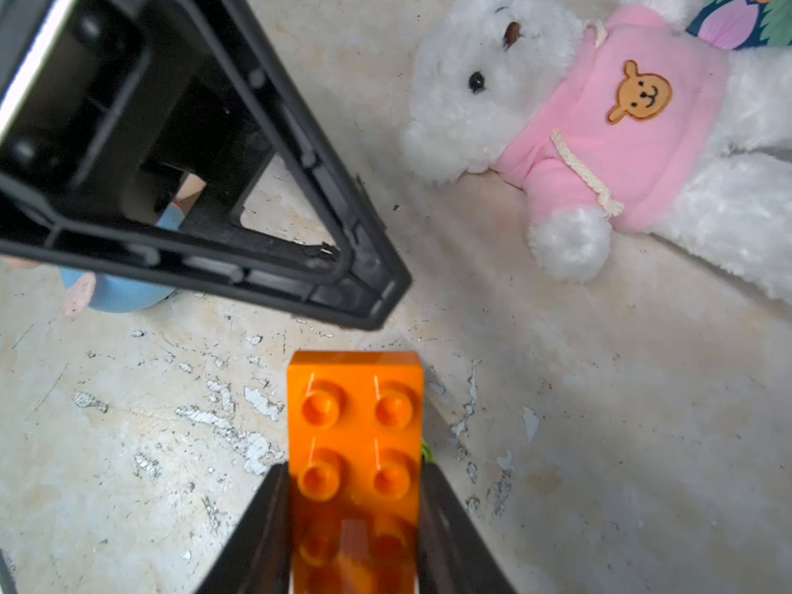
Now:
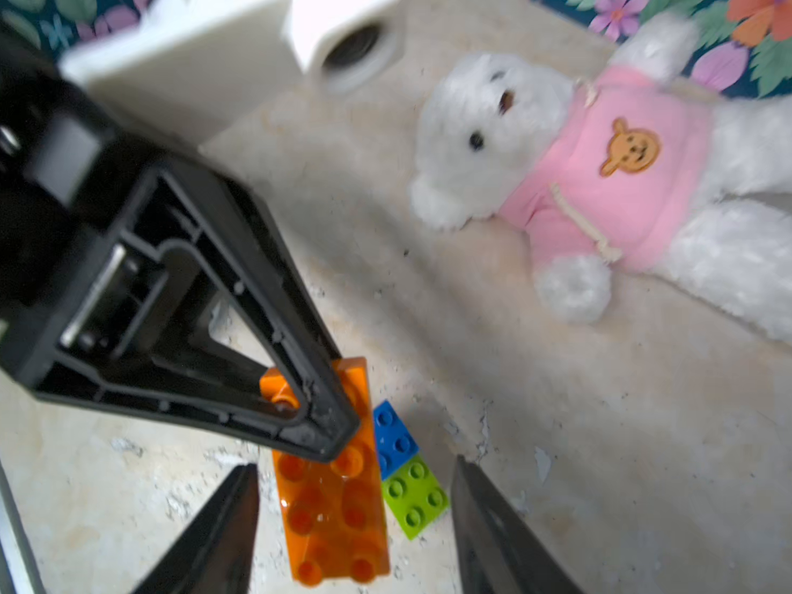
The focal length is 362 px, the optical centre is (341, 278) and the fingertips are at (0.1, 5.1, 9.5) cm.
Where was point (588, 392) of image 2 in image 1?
[579, 353]
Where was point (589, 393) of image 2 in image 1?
[580, 353]
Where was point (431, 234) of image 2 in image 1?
[423, 188]
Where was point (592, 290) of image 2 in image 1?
[591, 245]
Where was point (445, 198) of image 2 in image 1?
[440, 147]
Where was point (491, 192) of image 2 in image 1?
[490, 140]
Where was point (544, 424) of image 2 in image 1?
[533, 385]
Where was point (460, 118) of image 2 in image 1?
[460, 55]
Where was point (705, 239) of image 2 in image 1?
[711, 193]
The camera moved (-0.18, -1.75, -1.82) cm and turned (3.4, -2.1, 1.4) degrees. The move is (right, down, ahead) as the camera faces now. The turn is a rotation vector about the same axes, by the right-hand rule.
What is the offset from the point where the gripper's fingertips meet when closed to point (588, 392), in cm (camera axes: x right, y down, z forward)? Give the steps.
In image 1: (579, 353)
Lens distortion: small, but non-square pixels can throw off triangulation
Depth ≈ 26.1 cm
Right of the camera ≈ 17.7 cm
Down from the camera ≈ 7.7 cm
Offset = (right, down, depth) − fingertips = (17.7, 7.7, 26.1) − (0.1, 5.1, 9.5) = (17.6, 2.6, 16.6) cm
Would the fingertips close on that exact spot? no
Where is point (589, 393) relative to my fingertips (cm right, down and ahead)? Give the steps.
In image 1: (580, 353)
Lens distortion: small, but non-square pixels can throw off triangulation
Depth ≈ 26.1 cm
Right of the camera ≈ 17.8 cm
Down from the camera ≈ 7.7 cm
Offset = (right, down, depth) − fingertips = (17.8, 7.7, 26.1) − (0.1, 5.1, 9.5) = (17.7, 2.6, 16.6) cm
Would the fingertips close on that exact spot? no
